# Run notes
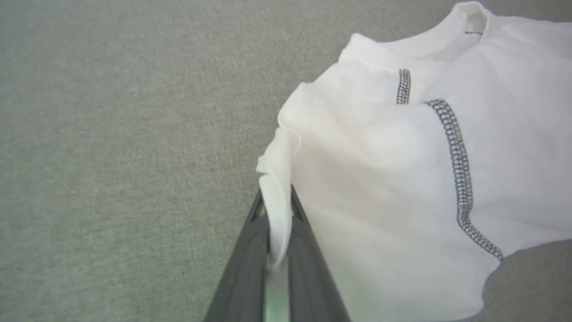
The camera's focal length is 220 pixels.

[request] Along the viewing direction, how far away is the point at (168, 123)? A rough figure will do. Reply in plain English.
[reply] The z-distance from the camera to the point at (168, 123) is 14 cm.
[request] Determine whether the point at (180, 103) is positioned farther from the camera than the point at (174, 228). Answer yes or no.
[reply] yes
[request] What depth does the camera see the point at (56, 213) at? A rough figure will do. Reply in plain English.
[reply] Looking through the camera, the point at (56, 213) is about 11 cm away.
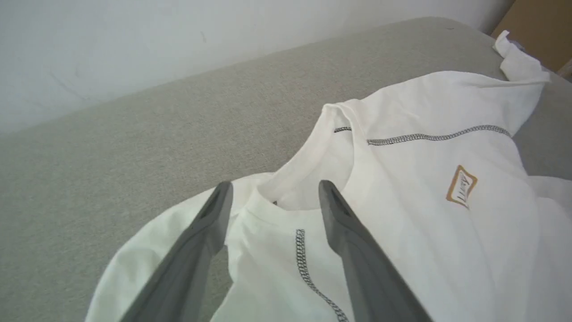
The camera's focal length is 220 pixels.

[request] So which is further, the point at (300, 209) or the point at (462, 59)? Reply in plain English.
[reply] Looking at the point at (300, 209) and the point at (462, 59), the one further back is the point at (462, 59).
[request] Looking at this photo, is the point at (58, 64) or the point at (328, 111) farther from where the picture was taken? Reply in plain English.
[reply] Seen from the camera, of the point at (58, 64) and the point at (328, 111) the further one is the point at (58, 64).
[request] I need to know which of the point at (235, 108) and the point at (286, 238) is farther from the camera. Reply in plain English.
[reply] Of the point at (235, 108) and the point at (286, 238), the camera is farther from the point at (235, 108).
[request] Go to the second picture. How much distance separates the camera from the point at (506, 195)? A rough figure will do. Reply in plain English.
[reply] The depth at the point at (506, 195) is 18 cm.
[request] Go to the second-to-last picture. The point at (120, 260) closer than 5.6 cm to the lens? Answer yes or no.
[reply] no
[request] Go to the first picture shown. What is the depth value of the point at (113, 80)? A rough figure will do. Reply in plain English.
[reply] The distance between the lens and the point at (113, 80) is 15 cm.
